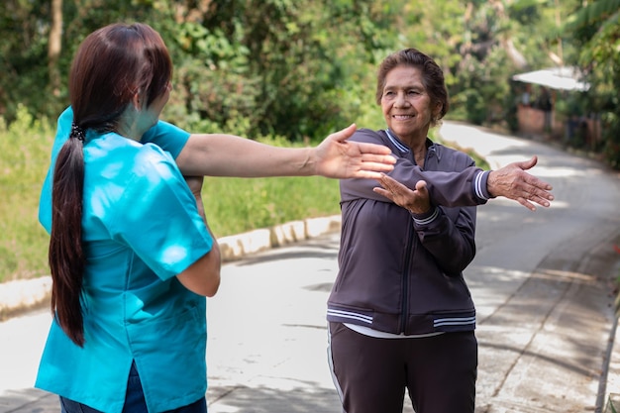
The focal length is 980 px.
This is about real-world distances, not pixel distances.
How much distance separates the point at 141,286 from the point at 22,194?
10.4 m

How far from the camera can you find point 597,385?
6.55 m

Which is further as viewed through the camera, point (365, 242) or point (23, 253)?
point (23, 253)

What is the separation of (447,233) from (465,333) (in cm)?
37

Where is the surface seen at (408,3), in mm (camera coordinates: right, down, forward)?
(2288, -4715, 22781)

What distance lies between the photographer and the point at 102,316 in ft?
7.80

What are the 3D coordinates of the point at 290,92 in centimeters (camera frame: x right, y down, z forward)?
(-40, -235, 2025)

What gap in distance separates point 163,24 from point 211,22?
5.65 feet

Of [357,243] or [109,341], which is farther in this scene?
[357,243]

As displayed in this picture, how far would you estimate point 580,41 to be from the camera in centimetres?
2388

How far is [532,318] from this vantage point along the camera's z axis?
860cm

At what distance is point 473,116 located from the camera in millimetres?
48562

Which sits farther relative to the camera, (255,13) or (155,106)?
(255,13)

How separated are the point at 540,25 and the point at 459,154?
165 feet

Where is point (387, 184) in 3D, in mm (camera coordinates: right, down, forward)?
(239, -67, 3020)

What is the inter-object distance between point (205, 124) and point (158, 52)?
16.2m

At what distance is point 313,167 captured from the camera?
2.70 meters

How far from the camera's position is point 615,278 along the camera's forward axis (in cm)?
1143

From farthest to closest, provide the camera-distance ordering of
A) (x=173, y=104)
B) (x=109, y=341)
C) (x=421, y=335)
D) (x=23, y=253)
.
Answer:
(x=173, y=104)
(x=23, y=253)
(x=421, y=335)
(x=109, y=341)

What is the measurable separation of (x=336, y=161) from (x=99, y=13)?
56.2 feet

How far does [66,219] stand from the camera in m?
2.32

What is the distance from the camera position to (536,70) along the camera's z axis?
146 feet

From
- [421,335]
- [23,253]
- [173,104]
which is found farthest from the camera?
[173,104]
